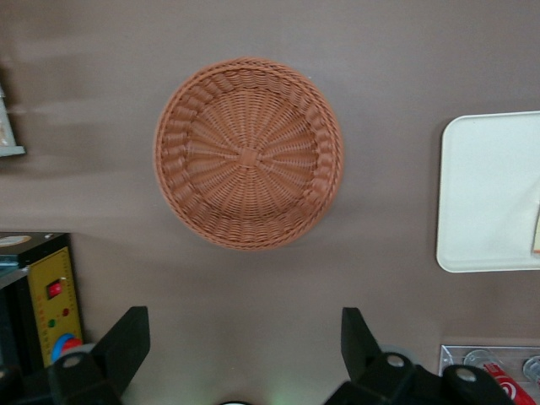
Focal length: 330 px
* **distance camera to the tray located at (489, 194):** 54 cm.
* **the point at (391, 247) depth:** 57 cm.
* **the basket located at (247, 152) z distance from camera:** 54 cm.
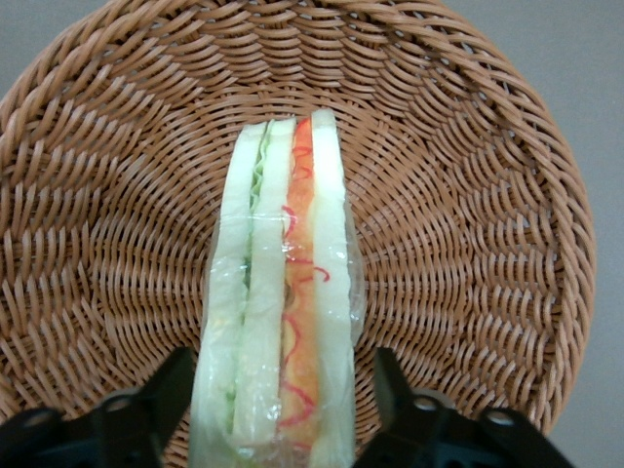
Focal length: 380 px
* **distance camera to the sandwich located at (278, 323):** 12 cm.
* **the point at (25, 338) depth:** 19 cm.
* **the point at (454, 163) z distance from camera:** 20 cm.
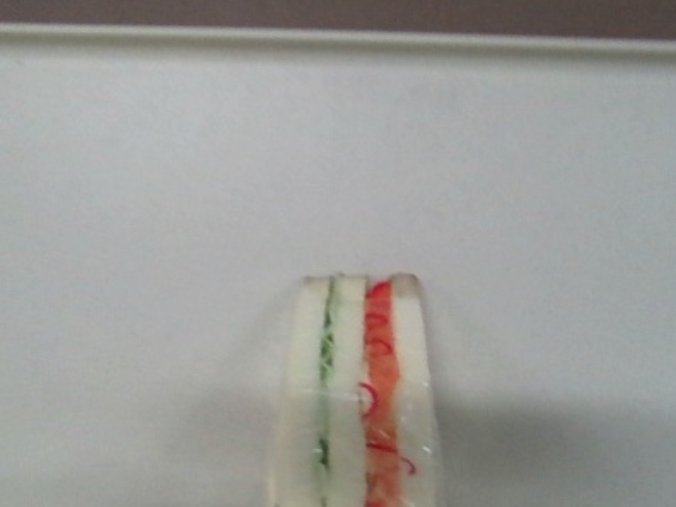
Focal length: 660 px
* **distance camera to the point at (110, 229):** 27 cm.
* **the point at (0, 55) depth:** 27 cm.
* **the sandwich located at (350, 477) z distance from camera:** 20 cm.
